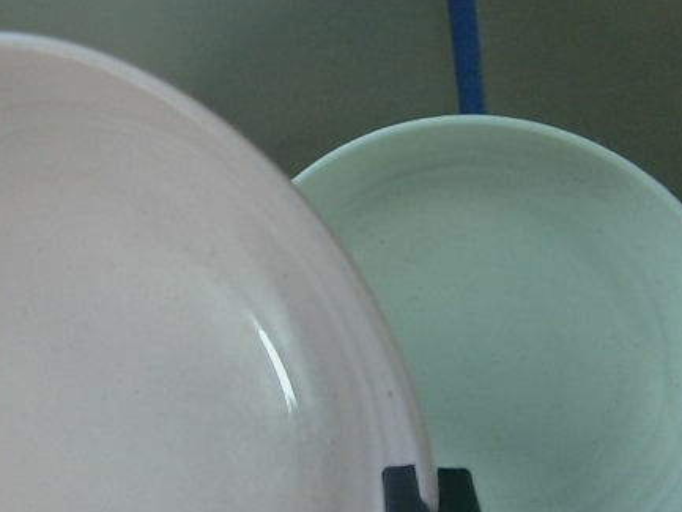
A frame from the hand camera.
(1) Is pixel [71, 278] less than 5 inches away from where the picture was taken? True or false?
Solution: false
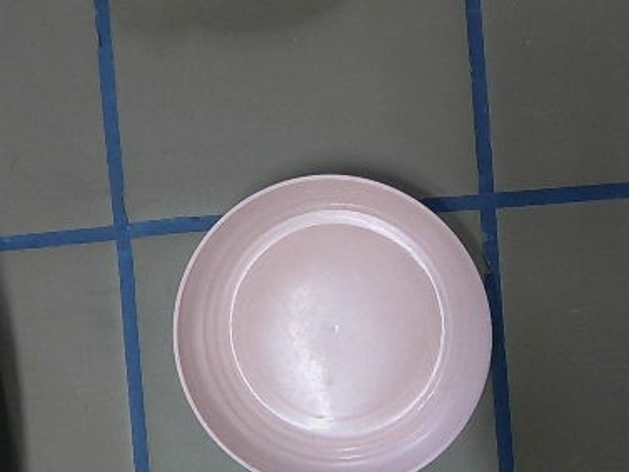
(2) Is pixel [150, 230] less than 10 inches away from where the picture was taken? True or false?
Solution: false
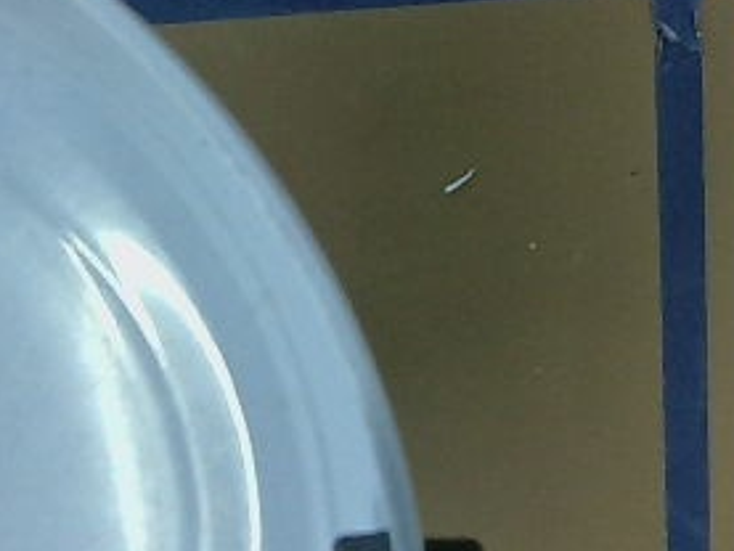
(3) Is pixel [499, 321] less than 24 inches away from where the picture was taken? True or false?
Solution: true
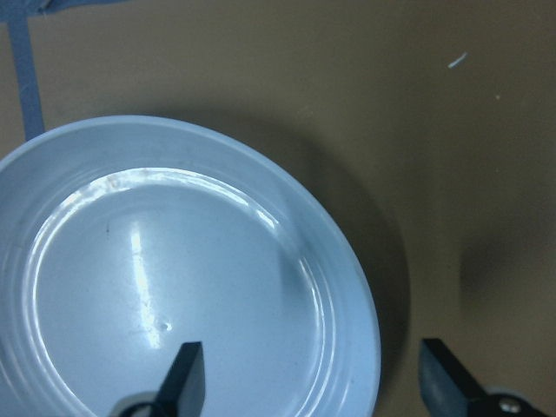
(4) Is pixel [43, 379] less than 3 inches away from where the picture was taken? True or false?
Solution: false
